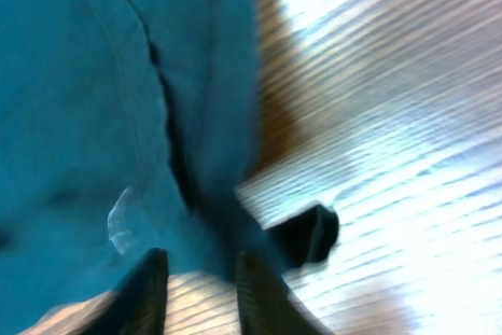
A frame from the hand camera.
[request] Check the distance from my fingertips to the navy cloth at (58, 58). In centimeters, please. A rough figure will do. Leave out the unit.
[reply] 18
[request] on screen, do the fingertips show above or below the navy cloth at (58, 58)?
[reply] below
